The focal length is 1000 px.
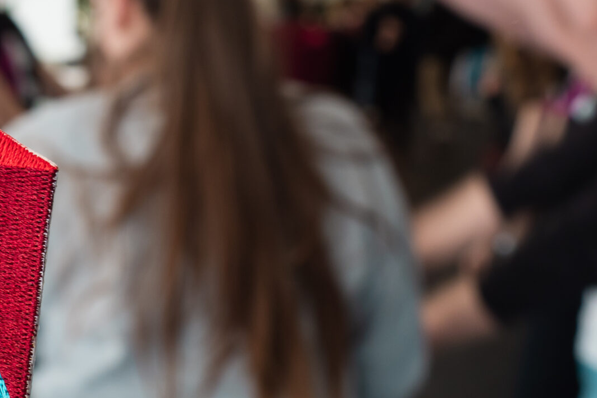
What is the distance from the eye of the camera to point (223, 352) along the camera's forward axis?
1.19 meters

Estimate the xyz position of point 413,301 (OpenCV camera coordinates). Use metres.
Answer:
(0.15, 0.14, 1.40)

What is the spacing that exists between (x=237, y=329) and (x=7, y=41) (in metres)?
1.07

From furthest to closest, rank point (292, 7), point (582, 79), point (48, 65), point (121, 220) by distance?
point (292, 7) → point (48, 65) → point (582, 79) → point (121, 220)

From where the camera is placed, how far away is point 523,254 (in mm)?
1299

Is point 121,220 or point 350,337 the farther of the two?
point 350,337

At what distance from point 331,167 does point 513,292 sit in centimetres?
27

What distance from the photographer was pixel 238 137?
1.18 m

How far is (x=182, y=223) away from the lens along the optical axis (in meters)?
1.15

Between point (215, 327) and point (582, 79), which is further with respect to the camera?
point (582, 79)

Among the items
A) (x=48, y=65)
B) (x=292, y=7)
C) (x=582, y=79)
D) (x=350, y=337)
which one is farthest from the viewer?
(x=292, y=7)

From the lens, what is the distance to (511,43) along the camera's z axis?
12.5 feet

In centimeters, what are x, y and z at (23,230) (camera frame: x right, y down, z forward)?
(-8, 1, 28)

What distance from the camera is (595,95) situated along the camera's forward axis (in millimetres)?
2088

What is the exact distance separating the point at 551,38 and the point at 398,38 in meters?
9.50

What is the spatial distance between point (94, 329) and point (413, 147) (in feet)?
35.2

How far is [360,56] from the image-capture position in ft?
35.6

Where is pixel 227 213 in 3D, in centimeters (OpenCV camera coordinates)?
(-8, 2, 115)

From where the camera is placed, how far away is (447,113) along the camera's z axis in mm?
16031

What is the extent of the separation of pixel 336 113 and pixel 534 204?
17.7 inches

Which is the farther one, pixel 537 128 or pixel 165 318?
pixel 537 128

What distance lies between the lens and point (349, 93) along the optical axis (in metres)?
11.0

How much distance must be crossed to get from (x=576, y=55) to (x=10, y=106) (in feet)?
2.95
